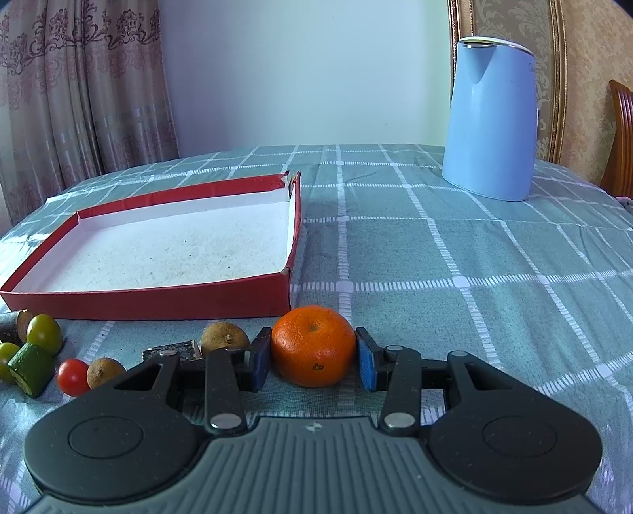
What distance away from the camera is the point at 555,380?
4.92 inches

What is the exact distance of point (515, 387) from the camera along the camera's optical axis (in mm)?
60

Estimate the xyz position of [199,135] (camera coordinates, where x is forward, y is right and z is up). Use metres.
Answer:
(1.226, -0.537, 0.602)

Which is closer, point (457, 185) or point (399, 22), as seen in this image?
point (457, 185)

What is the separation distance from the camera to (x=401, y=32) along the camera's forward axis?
2.484ft

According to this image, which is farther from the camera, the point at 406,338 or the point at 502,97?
the point at 502,97

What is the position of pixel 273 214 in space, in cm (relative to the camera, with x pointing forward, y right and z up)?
(31.8, -4.5, 5.3)

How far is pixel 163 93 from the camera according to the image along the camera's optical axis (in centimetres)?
111.4

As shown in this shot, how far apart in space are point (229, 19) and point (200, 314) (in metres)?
1.275

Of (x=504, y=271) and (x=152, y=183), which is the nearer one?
(x=504, y=271)

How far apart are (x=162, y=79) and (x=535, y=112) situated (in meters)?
1.459

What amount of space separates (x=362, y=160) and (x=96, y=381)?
491mm

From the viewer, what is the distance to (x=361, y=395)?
14.2 cm

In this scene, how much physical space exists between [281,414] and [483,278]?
185 millimetres

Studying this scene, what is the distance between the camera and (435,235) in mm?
272

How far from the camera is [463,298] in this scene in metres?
0.196

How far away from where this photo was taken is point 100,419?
0.154 feet
